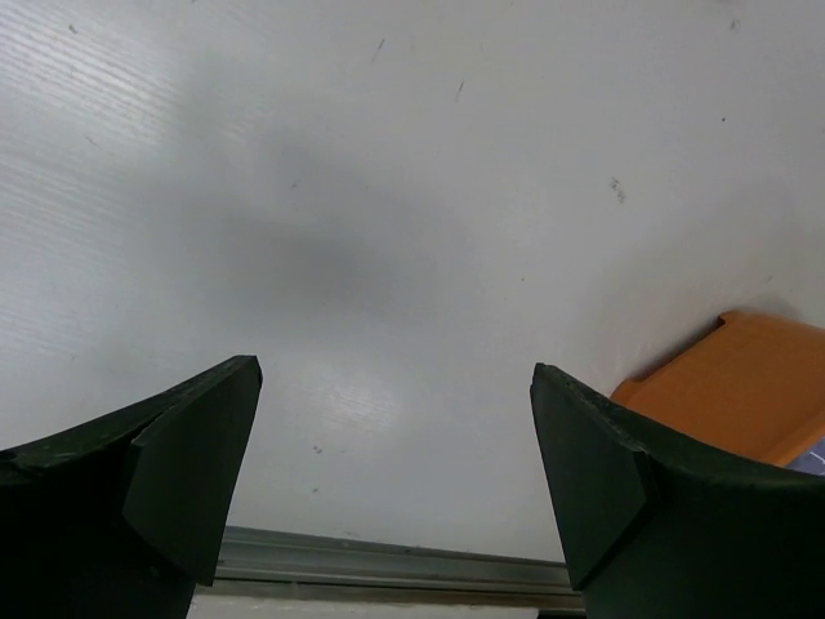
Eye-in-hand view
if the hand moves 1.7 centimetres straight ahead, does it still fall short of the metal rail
yes
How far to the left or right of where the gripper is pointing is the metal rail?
12.6 centimetres to the left
